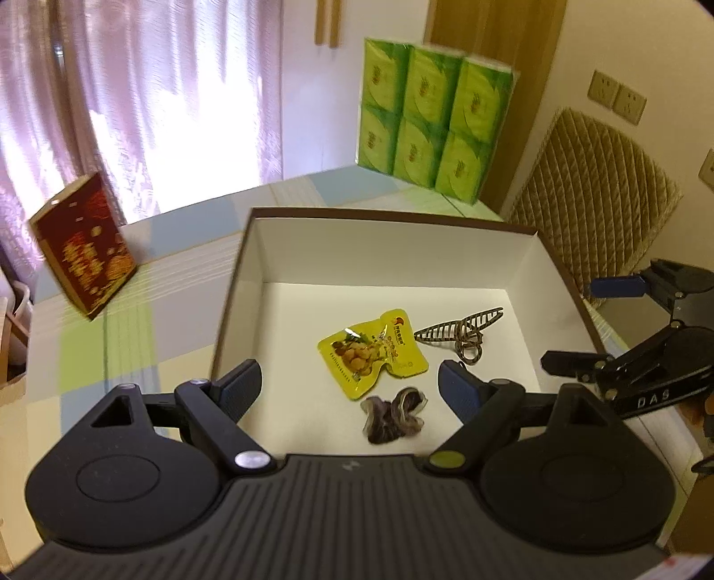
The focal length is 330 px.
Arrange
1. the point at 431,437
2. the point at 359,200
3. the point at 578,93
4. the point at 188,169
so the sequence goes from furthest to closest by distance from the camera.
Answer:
the point at 188,169 > the point at 578,93 > the point at 359,200 > the point at 431,437

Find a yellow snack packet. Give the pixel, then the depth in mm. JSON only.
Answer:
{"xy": [370, 353], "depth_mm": 341}

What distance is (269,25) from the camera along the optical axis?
0.955 m

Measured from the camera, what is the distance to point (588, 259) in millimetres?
752

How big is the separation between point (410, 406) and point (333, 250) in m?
0.191

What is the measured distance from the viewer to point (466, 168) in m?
0.537

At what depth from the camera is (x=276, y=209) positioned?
0.338m

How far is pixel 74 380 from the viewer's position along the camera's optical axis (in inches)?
11.19

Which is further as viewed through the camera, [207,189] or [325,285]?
[207,189]

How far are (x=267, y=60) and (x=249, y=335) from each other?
120.9cm

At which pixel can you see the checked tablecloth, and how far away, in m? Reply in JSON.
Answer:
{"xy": [134, 321], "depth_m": 0.354}

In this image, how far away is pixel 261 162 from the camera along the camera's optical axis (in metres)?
1.420

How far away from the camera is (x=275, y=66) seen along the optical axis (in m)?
1.103

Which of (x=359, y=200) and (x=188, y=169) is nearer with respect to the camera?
(x=359, y=200)

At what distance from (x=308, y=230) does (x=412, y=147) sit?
1.040ft

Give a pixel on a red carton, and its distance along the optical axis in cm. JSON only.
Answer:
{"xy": [85, 250], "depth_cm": 29.6}

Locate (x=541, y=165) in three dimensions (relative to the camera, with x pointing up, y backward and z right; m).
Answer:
(0.342, -0.804, 0.552)

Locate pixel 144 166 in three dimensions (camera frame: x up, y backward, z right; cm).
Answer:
(49.0, -113.2, -86.0)

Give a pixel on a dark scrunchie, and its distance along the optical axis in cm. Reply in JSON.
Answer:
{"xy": [394, 415], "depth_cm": 28.6}

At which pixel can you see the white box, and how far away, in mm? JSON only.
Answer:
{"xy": [526, 268], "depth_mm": 388}

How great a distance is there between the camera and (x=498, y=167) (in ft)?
2.960

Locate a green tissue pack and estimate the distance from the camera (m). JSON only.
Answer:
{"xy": [429, 118], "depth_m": 0.502}

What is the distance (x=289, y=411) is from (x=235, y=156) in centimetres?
130.6
